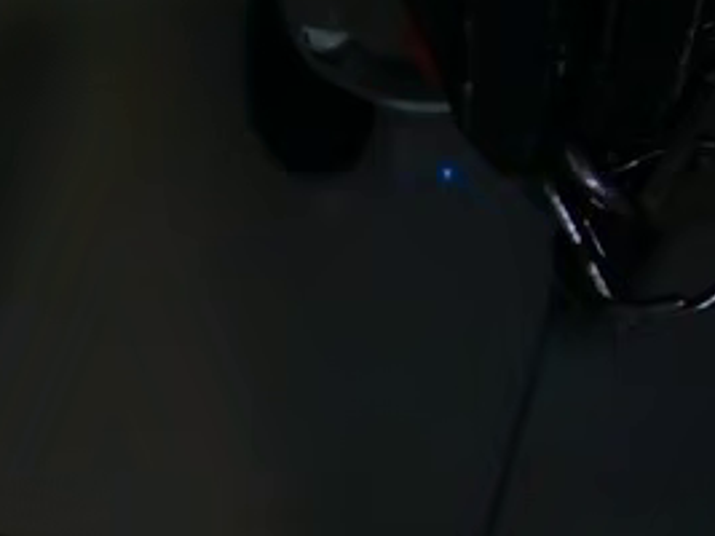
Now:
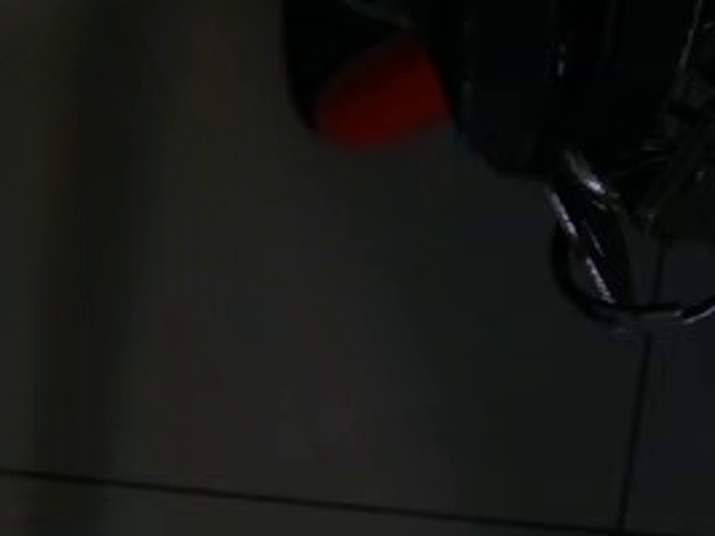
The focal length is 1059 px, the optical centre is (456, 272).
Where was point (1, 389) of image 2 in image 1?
out of view
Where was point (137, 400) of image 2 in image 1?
out of view
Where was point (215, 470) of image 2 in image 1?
[43, 524]
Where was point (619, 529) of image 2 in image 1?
out of view
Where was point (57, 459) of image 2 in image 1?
out of view
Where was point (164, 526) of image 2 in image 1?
out of view
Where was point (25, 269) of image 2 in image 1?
out of view
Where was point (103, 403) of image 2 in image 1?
out of view
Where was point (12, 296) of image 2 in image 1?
out of view
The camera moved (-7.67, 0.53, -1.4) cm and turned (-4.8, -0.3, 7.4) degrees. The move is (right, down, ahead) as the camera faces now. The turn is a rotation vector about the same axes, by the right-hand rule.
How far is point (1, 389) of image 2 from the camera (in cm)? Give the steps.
Match in image 1: out of view, so can't triangulate
Depth ≈ 64.4 cm
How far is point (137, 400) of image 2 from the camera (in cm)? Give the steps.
Match in image 1: out of view, so can't triangulate
Depth ≈ 65.5 cm
